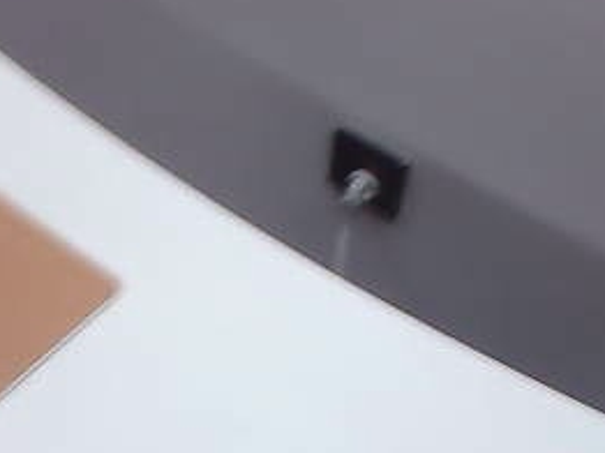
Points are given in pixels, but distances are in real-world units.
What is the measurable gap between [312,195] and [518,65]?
1.153 feet

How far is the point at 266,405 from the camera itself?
1.797 ft

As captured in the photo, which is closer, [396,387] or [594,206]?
[396,387]

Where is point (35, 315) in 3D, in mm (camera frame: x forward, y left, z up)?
(569, 141, -47)

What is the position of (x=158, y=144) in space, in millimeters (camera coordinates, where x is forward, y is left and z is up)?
(1293, 175, 100)

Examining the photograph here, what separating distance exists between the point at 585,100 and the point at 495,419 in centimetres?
39.5

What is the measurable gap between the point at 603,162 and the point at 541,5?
0.504 ft

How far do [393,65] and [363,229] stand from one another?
24.2 cm

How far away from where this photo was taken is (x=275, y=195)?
1.214 metres

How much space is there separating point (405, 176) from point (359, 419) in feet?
1.762

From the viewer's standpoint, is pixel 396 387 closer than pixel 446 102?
Yes

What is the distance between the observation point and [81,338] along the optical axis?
564 mm

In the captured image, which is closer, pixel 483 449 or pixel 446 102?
pixel 483 449

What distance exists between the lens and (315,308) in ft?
1.942

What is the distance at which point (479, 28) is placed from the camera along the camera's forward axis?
2.893 feet

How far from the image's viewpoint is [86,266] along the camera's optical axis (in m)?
0.592

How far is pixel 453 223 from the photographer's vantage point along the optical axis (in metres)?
1.059

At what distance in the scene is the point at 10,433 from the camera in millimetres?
525

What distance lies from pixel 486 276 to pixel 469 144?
0.172m

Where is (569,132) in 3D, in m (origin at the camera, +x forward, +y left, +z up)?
(0.895, -0.231, 0.081)

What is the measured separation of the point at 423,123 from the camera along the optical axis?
994 mm
